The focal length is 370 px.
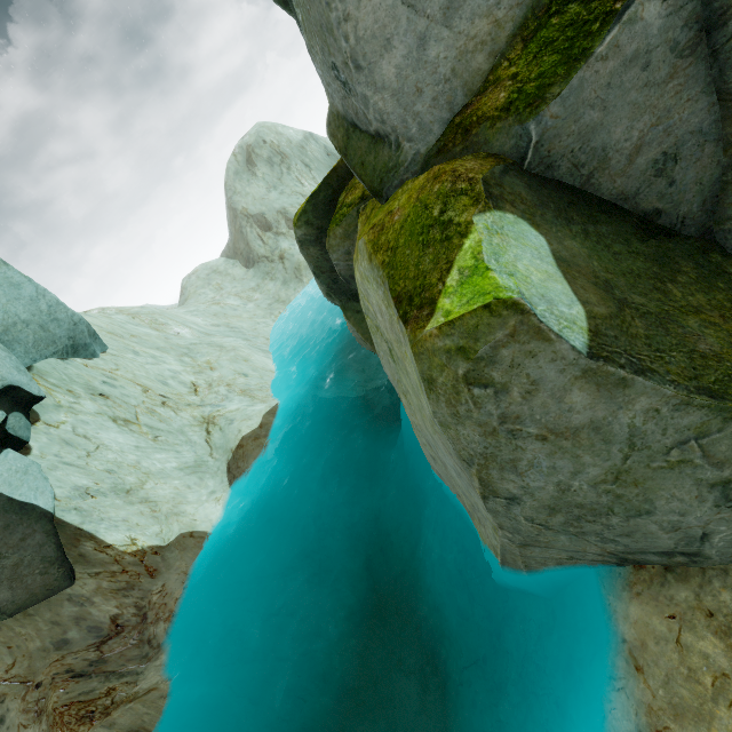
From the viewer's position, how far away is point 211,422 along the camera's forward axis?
18.0 metres

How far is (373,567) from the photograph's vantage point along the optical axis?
44.7ft

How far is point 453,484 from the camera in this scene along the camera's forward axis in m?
7.69

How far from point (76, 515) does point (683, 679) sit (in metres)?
17.5

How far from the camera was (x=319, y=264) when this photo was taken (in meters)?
11.3

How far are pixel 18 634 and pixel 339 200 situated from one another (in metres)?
15.9

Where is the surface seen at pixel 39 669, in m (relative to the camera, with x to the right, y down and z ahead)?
(-9.45, 8.79, 10.59)

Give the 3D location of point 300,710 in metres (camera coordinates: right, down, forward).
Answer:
(-1.99, 10.42, 11.05)

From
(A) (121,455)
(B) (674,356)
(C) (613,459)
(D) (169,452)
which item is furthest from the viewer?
(D) (169,452)

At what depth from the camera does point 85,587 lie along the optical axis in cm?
1248

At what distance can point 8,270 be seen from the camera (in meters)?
15.7

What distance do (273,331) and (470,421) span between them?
28.2 meters

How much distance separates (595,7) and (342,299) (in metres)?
9.28

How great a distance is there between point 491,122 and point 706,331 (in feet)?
11.3

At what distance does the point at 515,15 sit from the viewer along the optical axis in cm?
441

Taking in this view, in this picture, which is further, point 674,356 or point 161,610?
point 161,610

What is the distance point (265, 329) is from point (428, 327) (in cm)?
2812

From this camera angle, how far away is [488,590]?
8.92 meters

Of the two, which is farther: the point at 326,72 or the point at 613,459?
the point at 326,72

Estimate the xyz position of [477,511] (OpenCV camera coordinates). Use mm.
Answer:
(2008, 2626, 6590)

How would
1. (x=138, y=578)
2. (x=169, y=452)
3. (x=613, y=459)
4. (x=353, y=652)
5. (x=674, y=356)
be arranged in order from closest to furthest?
(x=674, y=356) < (x=613, y=459) < (x=353, y=652) < (x=138, y=578) < (x=169, y=452)

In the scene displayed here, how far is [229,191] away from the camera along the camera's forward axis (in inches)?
1521

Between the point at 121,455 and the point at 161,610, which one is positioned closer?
the point at 161,610
